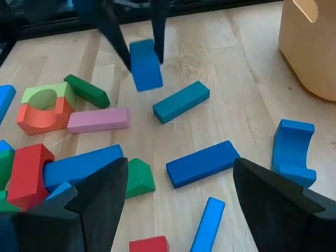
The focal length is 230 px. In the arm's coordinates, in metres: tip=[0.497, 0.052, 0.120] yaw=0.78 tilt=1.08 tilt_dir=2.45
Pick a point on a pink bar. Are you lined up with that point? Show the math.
Pink bar: pixel (97, 120)
Going straight down, the gripper lands at: (196, 227)
Gap right in the picture ≈ -0.107 m
Gap up in the picture ≈ 0.130 m
Picture right, in the arm's axes = (cos(yaw), sin(yaw)) = (cos(0.78), sin(0.78)) = (0.711, 0.703)
Picture up, in the arm's axes = (-sin(yaw), cos(yaw)) = (-0.703, 0.711)
Move = gap right × picture right + gap up × picture up = -0.107 × (0.711, 0.703) + 0.130 × (-0.703, 0.711) = (-0.167, 0.017) m
Goal = tip + move = (0.497, 0.052) + (-0.167, 0.017) = (0.330, 0.069) m
Distance to move = √((-0.167)² + 0.017²) = 0.168 m
Lined up (within 0.02 m)? 0.168 ≥ 0.02, so no
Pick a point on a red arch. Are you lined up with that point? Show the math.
Red arch: pixel (39, 120)
Going straight down, the gripper lands at: (196, 227)
Gap right in the picture ≈ -0.188 m
Gap up in the picture ≈ 0.140 m
Picture right, in the arm's axes = (cos(yaw), sin(yaw)) = (cos(0.78), sin(0.78)) = (0.711, 0.703)
Picture up, in the arm's axes = (-sin(yaw), cos(yaw)) = (-0.703, 0.711)
Move = gap right × picture right + gap up × picture up = -0.188 × (0.711, 0.703) + 0.140 × (-0.703, 0.711) = (-0.232, -0.033) m
Goal = tip + move = (0.497, 0.052) + (-0.232, -0.033) = (0.265, 0.019) m
Distance to move = √((-0.232)² + (-0.033)²) = 0.234 m
Lined up (within 0.02 m)? 0.234 ≥ 0.02, so no
